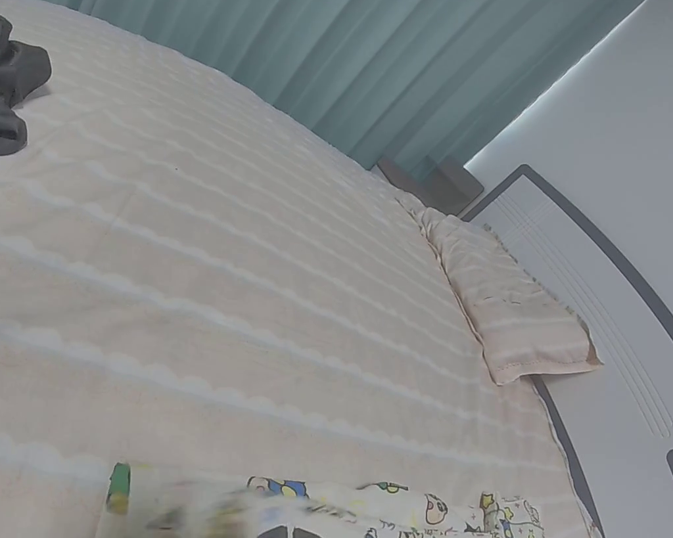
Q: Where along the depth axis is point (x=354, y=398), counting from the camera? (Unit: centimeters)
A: Around 34.1 centimeters.
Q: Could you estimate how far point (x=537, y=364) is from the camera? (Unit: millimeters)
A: Somewhere near 795 millimeters.
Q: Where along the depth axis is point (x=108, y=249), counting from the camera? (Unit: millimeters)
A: Roughly 263 millimeters.
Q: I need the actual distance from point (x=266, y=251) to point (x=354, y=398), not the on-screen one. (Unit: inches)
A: It comes to 8.2 inches.
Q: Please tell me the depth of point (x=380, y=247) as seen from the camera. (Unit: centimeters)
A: Approximately 75.0 centimeters.
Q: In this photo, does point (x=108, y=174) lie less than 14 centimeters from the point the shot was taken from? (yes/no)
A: No.
